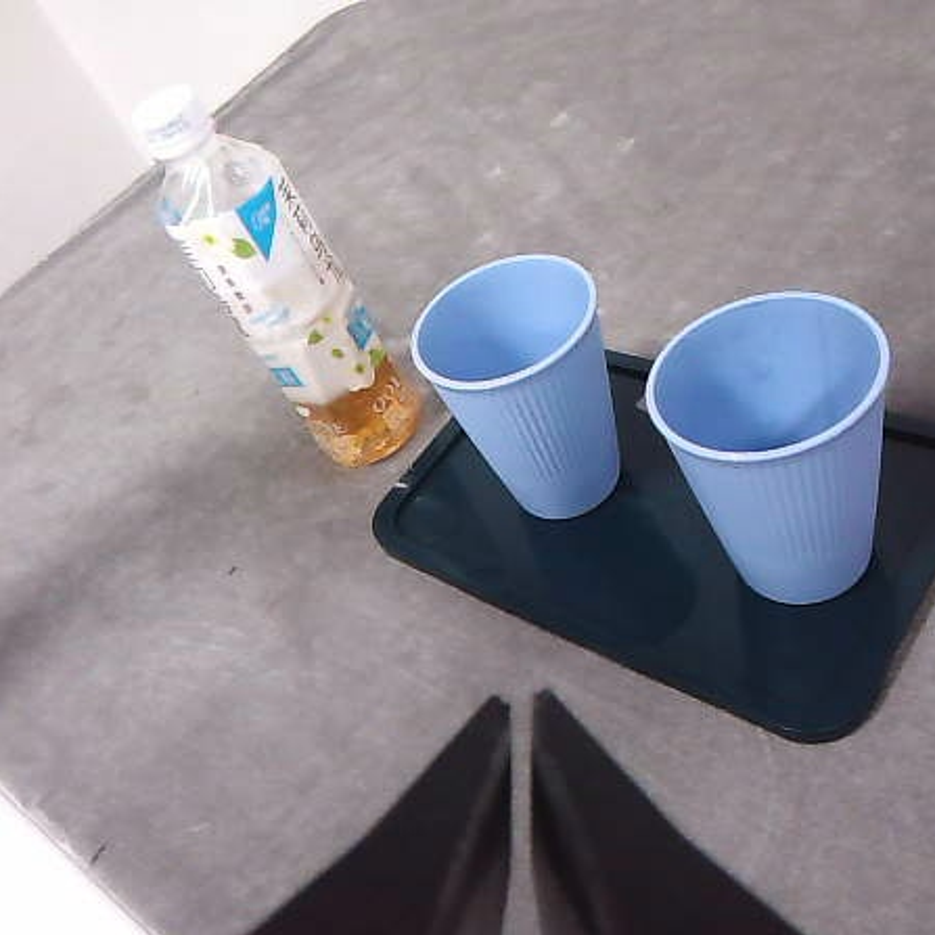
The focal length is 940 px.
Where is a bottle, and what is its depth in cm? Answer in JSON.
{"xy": [237, 218], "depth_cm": 42.0}
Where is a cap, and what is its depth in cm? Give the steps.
Pixel: (172, 120)
Edges: (143, 138), (202, 103)
Size in the image = √((202 - 143)² + (138 - 103)²) = 69 px
Actual size ≈ 3.1 cm
Distance from the camera = focal length · actual size / size in the image = 940 · 3.1 / 69 = 42.2 cm
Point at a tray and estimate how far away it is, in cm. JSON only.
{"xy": [632, 580], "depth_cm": 42.8}
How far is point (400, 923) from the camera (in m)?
0.073
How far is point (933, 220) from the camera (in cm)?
51.5
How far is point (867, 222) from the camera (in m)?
0.531
